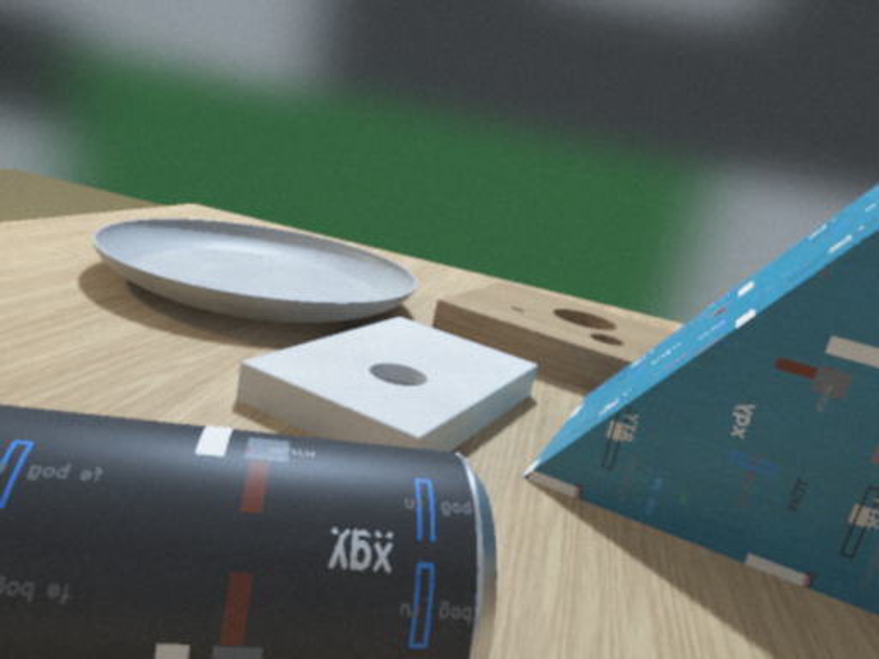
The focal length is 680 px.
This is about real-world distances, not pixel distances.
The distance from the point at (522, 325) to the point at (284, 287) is 15 centimeters.
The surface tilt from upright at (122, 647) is 8°.
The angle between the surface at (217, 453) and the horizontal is 7°.
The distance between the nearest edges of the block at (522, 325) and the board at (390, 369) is 3 centimeters.
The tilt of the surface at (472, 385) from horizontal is 0°.
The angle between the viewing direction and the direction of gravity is 74°.
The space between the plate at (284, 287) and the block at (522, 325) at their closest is 2 centimeters.
